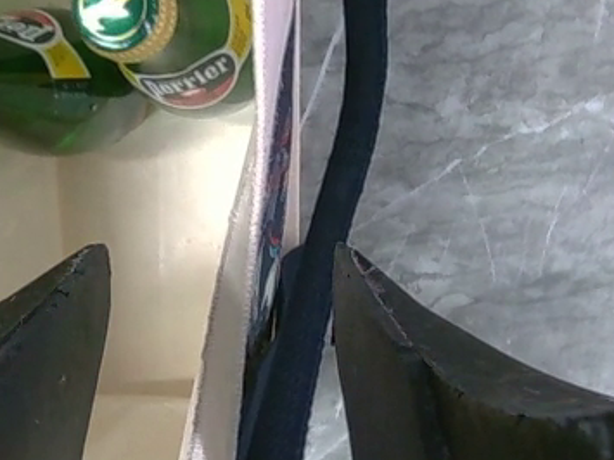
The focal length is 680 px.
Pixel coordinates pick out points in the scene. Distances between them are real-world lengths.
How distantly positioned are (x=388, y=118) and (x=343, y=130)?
128mm

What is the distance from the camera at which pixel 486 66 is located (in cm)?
35.7

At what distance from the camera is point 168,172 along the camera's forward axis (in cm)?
37.1

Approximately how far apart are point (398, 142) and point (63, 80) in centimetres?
18.3

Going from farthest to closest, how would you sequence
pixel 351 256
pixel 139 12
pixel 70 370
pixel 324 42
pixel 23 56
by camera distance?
pixel 324 42 > pixel 23 56 > pixel 139 12 > pixel 351 256 > pixel 70 370

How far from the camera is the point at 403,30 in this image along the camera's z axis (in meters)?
0.355

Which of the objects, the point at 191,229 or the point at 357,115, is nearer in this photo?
the point at 357,115

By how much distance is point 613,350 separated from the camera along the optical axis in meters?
0.383

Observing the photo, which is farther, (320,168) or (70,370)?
(320,168)

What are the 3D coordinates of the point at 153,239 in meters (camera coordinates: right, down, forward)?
(-0.087, 0.005, 0.379)

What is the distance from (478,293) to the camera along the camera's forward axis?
380 mm

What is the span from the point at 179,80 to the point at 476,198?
0.635ft

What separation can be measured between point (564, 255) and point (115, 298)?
247 mm

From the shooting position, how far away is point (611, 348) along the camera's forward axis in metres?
0.383

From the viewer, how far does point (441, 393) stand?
2.97 inches

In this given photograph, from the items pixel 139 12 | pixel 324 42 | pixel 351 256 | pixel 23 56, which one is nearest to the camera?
pixel 351 256

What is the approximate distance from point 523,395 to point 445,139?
0.994 feet

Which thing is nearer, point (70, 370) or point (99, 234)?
point (70, 370)

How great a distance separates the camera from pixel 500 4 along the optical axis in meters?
0.351

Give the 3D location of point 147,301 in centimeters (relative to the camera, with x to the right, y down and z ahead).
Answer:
(-9.1, 4.1, 38.6)

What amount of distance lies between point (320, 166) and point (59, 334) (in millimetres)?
273

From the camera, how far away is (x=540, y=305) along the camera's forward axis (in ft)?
1.248

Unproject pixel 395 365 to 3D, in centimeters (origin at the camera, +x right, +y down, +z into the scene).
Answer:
(1.1, 1.7, 8.7)
